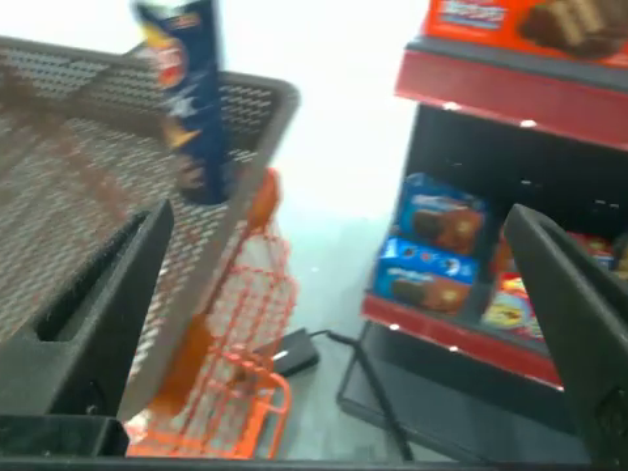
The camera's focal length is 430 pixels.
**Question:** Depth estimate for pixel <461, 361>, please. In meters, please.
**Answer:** Roughly 0.920 meters from the viewpoint.

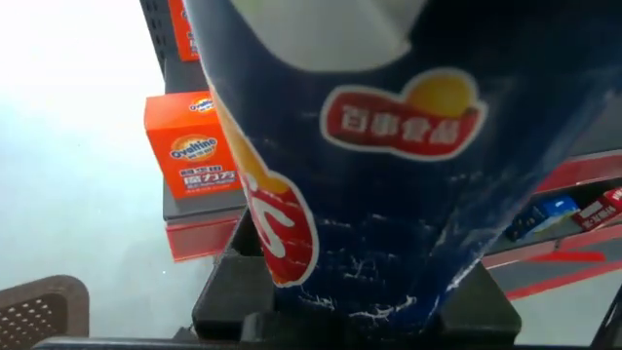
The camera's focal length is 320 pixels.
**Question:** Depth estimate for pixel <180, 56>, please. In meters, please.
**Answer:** Roughly 0.440 meters from the viewpoint.

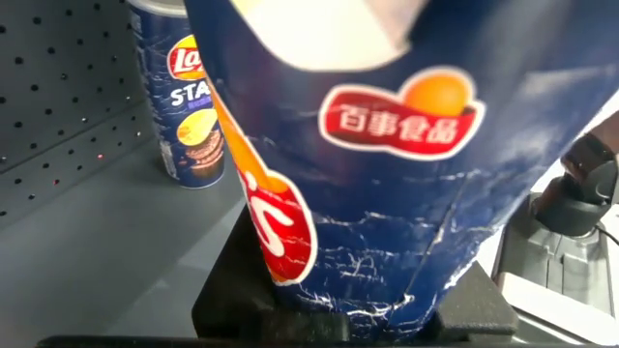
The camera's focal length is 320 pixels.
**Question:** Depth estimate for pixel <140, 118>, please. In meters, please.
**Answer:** Roughly 0.378 meters from the viewpoint.

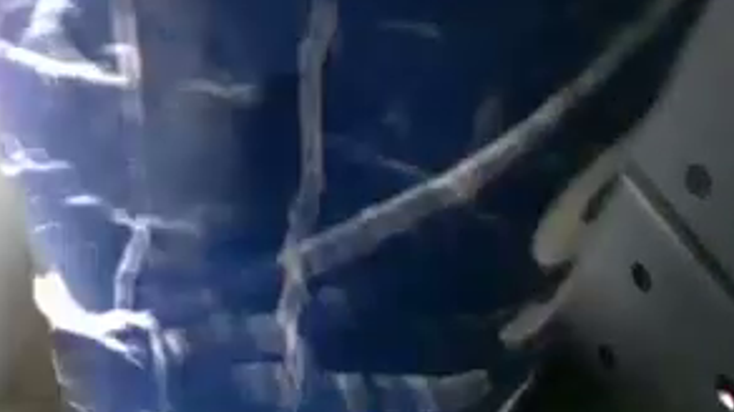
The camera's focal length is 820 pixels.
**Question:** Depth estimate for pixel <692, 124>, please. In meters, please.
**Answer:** Roughly 0.138 meters from the viewpoint.

